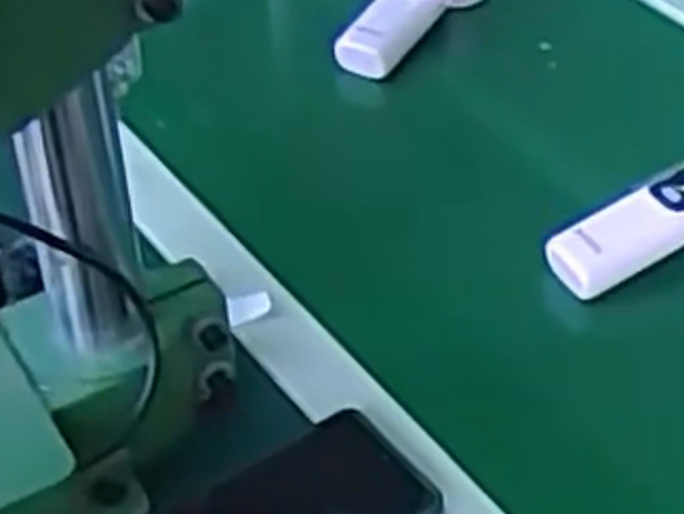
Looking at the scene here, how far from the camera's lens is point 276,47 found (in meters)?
1.281

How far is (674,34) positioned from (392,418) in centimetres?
44.0

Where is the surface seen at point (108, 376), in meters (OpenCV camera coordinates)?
(-0.106, 0.054, 0.635)

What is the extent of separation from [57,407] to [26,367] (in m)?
0.030

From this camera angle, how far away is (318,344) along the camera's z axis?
2.408ft

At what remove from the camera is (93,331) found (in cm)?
64.5

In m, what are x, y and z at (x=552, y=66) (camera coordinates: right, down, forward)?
(0.150, -0.136, 0.943)

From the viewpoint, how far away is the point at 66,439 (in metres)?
0.613

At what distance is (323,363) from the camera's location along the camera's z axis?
72.3 cm

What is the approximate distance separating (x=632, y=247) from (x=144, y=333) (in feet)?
0.894

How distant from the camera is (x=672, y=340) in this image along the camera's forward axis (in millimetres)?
732

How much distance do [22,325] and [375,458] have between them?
0.178 metres

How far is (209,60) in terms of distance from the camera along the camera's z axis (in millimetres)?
1247

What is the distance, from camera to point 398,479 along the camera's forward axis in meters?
0.656

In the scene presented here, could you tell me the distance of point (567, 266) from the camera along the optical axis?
0.734m

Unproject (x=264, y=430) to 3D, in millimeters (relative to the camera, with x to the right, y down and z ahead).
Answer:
(-38, 86, 683)
